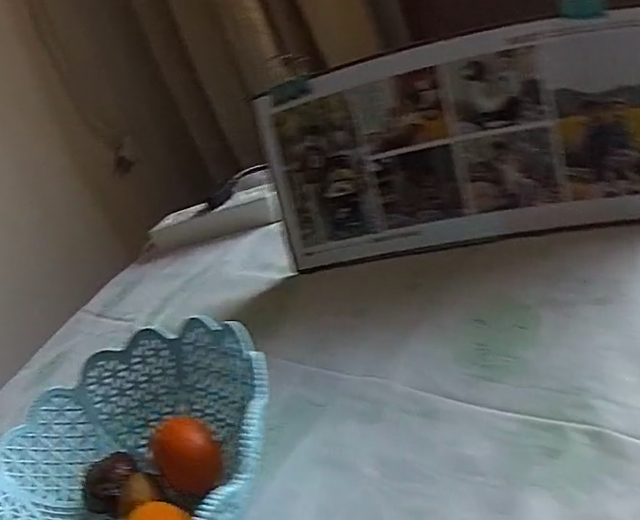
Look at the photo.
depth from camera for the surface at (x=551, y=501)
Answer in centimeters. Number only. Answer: 19.0
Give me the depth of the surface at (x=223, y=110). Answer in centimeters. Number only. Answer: 96.0
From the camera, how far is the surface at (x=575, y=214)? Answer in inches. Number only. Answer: 13.8
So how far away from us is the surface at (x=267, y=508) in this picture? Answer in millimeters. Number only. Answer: 251
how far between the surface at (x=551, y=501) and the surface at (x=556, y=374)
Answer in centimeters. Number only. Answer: 7.3
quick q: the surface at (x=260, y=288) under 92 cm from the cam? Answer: yes
